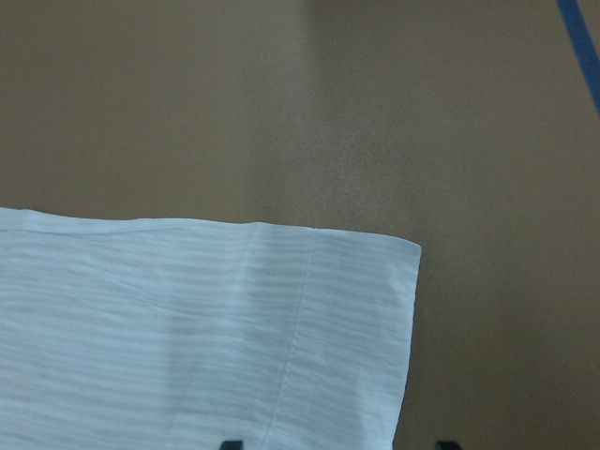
The estimated depth of the point at column 126, row 277 from the camera is 214 mm.
As far as I can tell, the point at column 186, row 364 is 193 mm from the camera.
Taking depth into account, the point at column 500, row 235 and the point at column 391, row 367 are 77 mm apart.
The camera sees the point at column 500, row 235 at a depth of 196 mm.
A string stretched from the point at column 126, row 277 to the point at column 296, row 75 would measure 141 mm.
In camera coordinates, the point at column 296, row 75 has a depth of 244 mm.
The range from the camera to the point at column 370, row 360 is 182 mm.
